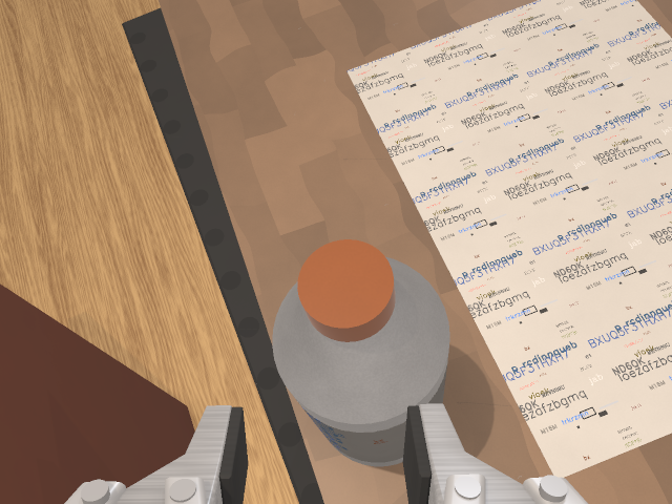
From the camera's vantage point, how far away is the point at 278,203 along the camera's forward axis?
390 mm

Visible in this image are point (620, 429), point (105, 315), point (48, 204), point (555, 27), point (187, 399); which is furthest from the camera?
point (48, 204)

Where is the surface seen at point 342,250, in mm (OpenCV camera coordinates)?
(2, -1, 191)

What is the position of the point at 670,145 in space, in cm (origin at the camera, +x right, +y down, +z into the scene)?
(20.7, -6.6, 37.2)

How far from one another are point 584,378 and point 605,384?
0.010 m

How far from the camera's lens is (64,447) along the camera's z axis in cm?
68.8

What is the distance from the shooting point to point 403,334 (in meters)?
0.203

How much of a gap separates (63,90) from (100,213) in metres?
0.471

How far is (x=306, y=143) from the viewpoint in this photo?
40.9 centimetres

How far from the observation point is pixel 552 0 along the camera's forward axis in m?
0.439

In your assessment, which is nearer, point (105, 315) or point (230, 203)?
point (230, 203)

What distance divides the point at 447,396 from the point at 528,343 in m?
0.053

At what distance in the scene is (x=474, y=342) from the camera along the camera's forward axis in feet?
1.087

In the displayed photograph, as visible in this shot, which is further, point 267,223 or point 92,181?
point 92,181

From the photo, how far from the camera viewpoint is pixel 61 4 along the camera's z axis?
192.6 centimetres

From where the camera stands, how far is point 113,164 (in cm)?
159.7

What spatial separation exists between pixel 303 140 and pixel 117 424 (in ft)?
2.066

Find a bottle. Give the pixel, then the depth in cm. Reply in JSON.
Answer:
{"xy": [361, 348], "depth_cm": 19.6}
